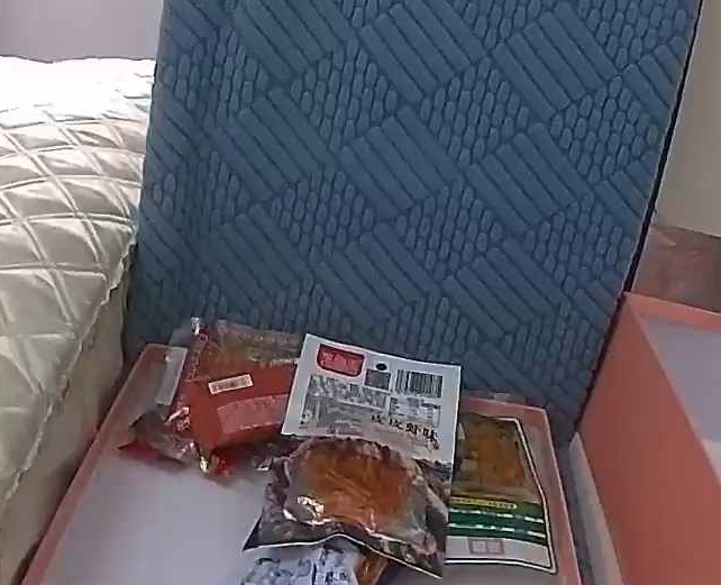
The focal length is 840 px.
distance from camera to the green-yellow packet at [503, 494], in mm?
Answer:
562 mm
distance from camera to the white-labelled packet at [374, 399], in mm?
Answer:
601 mm
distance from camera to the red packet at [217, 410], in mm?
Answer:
583 mm
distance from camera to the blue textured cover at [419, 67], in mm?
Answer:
574 mm
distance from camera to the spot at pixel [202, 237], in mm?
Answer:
631 mm
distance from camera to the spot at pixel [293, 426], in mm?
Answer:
574 mm
